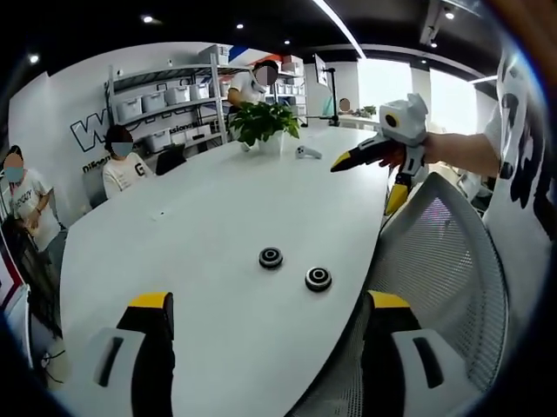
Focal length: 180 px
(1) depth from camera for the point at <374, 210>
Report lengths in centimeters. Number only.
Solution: 45.0
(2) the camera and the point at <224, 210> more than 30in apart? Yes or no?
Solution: no
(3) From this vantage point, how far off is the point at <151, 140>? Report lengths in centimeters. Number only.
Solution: 181.4
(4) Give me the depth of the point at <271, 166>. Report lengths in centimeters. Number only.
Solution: 79.1
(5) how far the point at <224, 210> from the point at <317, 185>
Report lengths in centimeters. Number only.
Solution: 30.9
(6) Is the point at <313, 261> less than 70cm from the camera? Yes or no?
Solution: yes
